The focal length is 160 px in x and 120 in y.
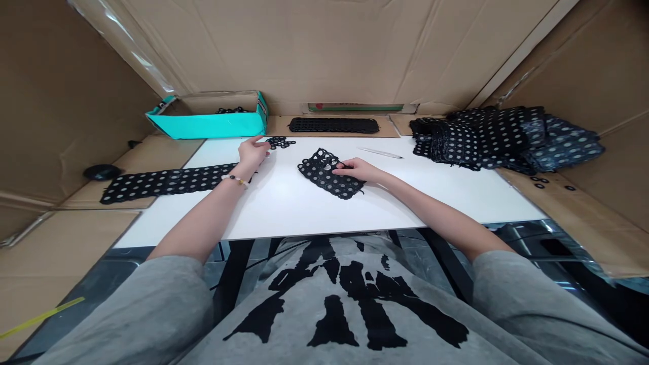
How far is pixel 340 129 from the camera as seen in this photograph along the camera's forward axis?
22.37 inches

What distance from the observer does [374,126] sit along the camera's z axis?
59.0cm

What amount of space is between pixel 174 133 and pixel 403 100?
0.787 metres

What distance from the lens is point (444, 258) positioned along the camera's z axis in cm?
39.2

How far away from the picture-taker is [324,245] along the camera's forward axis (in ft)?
1.220

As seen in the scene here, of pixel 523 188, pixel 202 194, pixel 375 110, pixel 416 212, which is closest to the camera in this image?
pixel 416 212

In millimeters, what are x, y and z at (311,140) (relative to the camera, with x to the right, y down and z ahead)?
(-61, -176, 538)

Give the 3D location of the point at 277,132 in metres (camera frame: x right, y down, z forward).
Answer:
(-0.183, -0.219, 0.563)

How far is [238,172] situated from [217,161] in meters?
0.181

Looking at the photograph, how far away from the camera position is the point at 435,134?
0.498 metres

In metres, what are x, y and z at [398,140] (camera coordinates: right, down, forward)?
(0.235, -0.184, 0.565)

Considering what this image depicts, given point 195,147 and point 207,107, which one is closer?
point 195,147

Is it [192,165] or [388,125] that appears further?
[388,125]

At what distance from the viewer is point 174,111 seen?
54.1 centimetres

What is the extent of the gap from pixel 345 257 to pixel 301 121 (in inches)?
22.75

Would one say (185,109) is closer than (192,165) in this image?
No

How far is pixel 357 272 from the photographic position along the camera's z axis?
0.289 meters

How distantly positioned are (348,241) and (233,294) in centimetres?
27.4

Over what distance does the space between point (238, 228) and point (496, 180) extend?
0.656 metres

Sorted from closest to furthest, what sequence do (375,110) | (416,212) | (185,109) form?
1. (416,212)
2. (185,109)
3. (375,110)

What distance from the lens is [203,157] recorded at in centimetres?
46.8

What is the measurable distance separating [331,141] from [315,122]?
12.9cm

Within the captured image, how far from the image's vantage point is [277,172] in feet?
1.424
